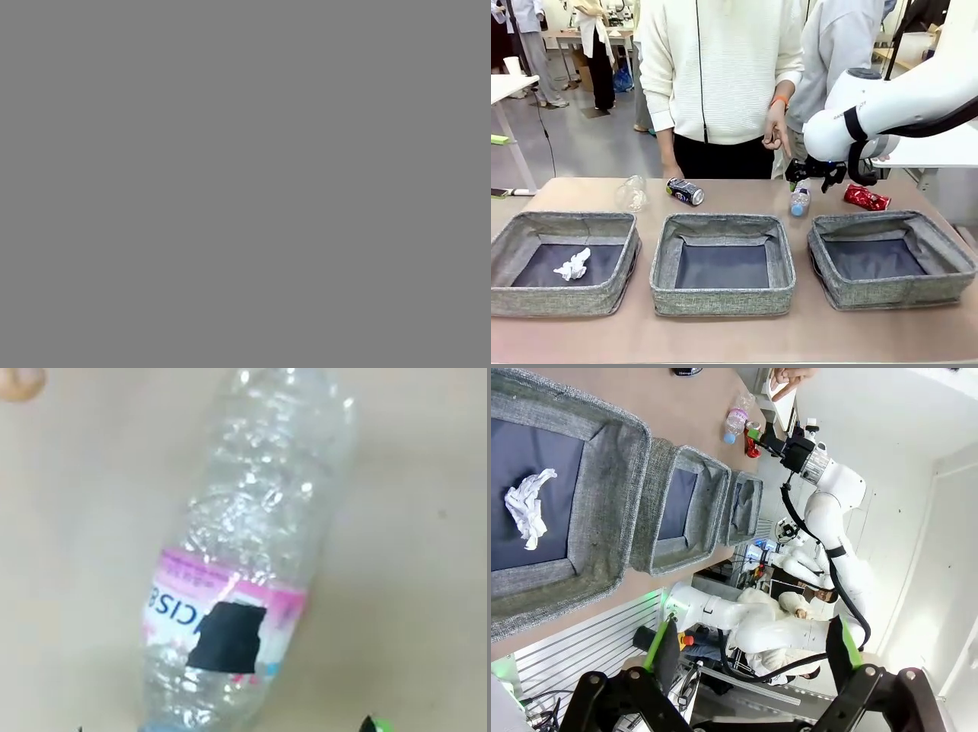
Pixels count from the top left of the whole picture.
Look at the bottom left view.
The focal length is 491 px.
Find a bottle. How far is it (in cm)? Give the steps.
Pixel: (238, 575)
Edge pixels: (161, 548), (306, 599)
Size in the image = sqrt((306 - 161)^2 + (599 - 548)^2) = 154 px
Actual size ≈ 5.4 cm
Depth = focal length * actual size / size in the image = 491 * 5.4 / 154 = 17.2 cm
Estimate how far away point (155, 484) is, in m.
0.205
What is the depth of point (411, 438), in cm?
18.9
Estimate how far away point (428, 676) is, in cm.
20.4
